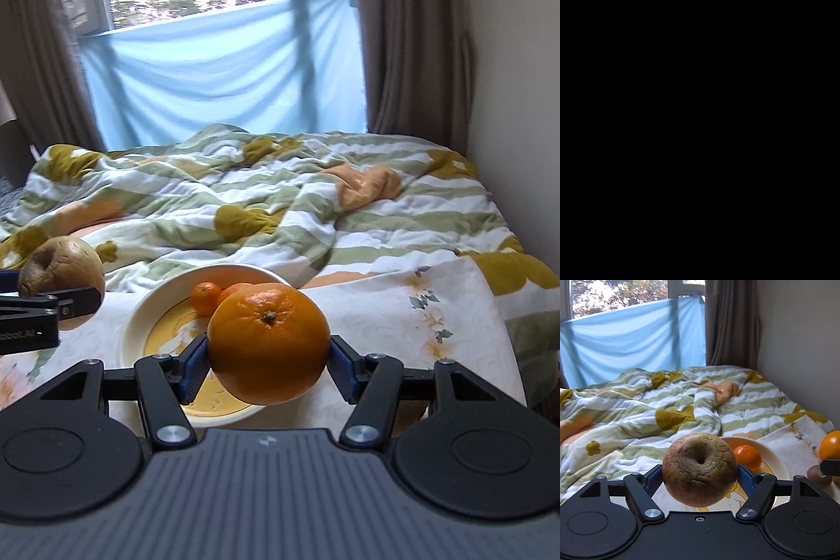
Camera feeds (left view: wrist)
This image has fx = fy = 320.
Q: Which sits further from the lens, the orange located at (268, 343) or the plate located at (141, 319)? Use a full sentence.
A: Between the orange located at (268, 343) and the plate located at (141, 319), the one that lies farther from the camera is the plate.
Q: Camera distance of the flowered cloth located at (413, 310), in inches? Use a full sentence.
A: The range from the camera to the flowered cloth located at (413, 310) is 13.2 inches.
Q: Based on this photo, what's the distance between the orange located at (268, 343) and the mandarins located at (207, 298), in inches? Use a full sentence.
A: The estimated distance from the mandarins located at (207, 298) to the orange located at (268, 343) is 9.3 inches.
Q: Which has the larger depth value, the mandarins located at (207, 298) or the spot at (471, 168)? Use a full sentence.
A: When the mandarins located at (207, 298) and the spot at (471, 168) are compared by camera distance, the farther is the spot at (471, 168).
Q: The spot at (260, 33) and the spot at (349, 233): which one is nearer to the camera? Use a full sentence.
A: From the camera's viewpoint, the closer of the spot at (260, 33) and the spot at (349, 233) is the spot at (349, 233).
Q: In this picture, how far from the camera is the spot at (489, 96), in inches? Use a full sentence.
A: Measured from the camera, the spot at (489, 96) is 31.6 inches away.
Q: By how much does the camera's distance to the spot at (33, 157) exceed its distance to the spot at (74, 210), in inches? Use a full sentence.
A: The difference in camera distance, the spot at (33, 157) minus the spot at (74, 210), is 16.0 inches.
